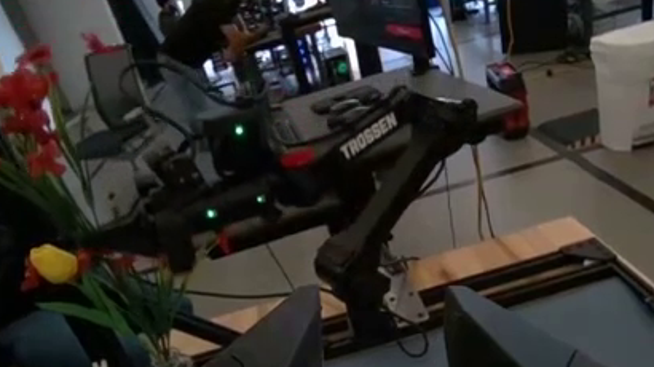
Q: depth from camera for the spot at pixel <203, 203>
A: 22.2 inches
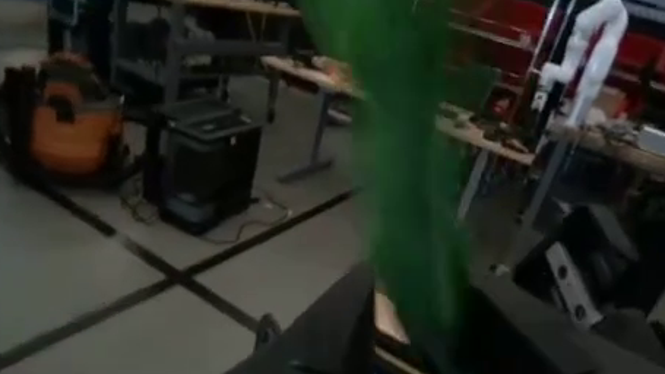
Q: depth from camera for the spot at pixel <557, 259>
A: 7.9 inches
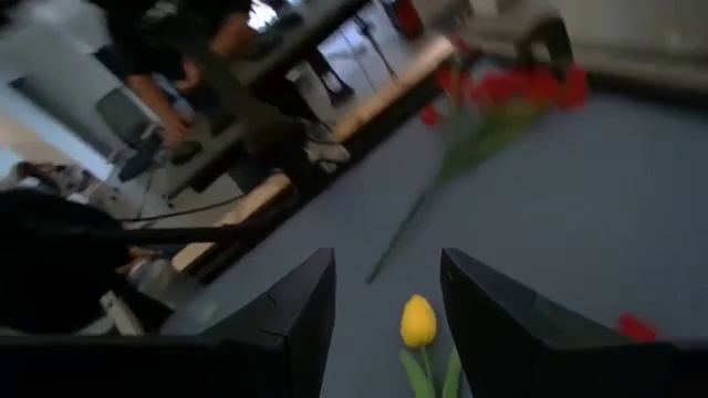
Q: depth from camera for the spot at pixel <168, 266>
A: 21.1 inches
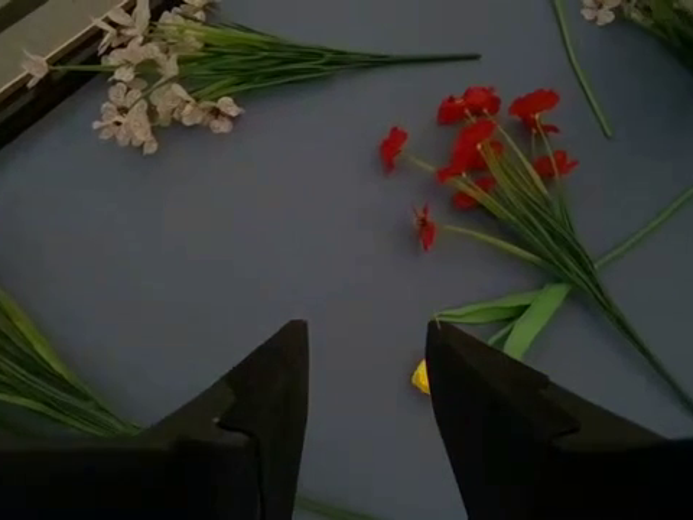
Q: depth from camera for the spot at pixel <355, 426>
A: 11.8 inches
